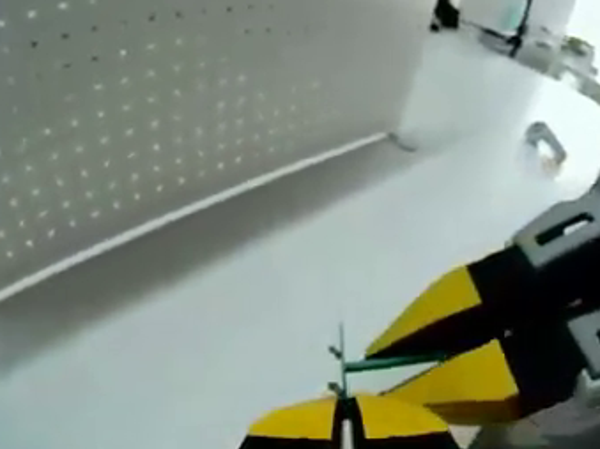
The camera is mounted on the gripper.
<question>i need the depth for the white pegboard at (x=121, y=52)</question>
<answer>It's roughly 26.8 cm from the lens.</answer>
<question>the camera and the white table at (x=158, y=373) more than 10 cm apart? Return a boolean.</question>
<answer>true</answer>
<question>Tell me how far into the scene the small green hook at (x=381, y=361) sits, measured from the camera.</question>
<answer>That's 12.5 cm.</answer>
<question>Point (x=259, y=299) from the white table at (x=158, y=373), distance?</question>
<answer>That's roughly 12.1 cm.</answer>
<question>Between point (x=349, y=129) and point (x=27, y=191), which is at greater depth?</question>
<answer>Point (x=349, y=129), I'd say.</answer>
